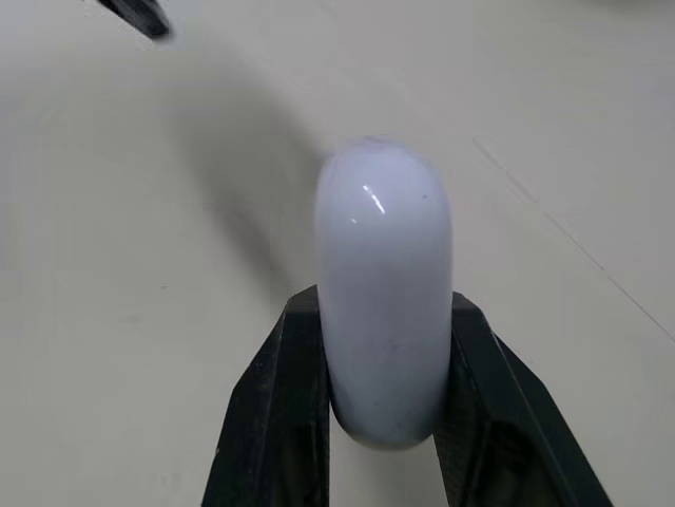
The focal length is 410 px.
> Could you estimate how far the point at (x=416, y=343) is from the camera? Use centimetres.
6.2 centimetres
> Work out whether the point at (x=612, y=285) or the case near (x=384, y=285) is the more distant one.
the point at (x=612, y=285)
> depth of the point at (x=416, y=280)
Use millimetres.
60 millimetres
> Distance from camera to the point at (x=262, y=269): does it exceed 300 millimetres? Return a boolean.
false
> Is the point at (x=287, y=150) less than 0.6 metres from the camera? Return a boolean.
true
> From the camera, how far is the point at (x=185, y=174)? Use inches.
9.5 inches
